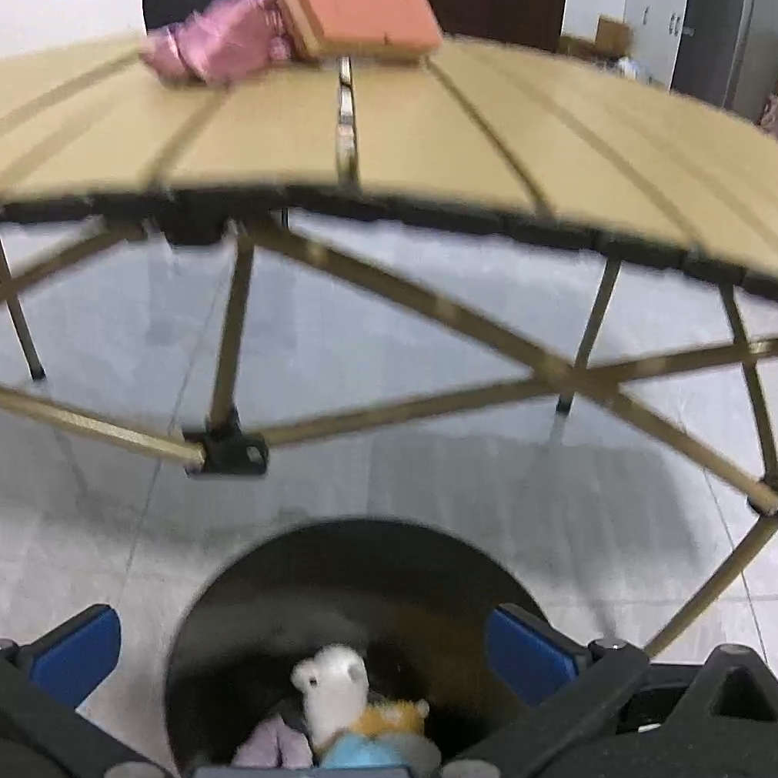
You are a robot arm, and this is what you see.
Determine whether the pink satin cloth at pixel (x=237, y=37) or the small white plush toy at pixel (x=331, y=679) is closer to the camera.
the pink satin cloth
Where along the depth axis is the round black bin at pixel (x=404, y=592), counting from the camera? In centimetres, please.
40.2 centimetres
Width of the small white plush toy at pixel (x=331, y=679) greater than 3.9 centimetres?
yes
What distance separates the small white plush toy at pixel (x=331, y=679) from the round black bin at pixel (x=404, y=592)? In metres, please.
0.111 metres
